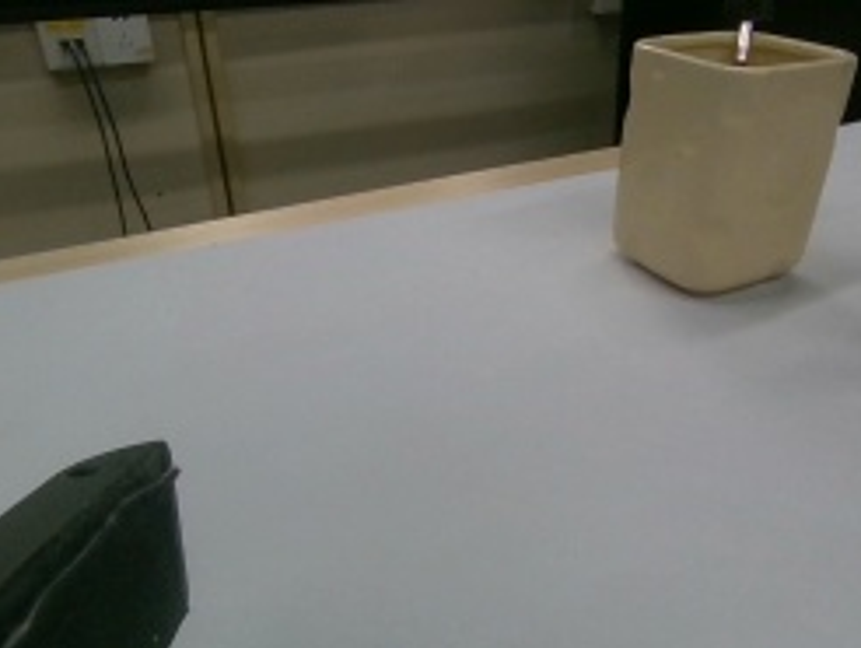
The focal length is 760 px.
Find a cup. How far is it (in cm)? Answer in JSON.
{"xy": [729, 124], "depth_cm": 32.9}
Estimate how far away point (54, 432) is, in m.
0.291
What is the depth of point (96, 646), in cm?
7.2
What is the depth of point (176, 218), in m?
1.479
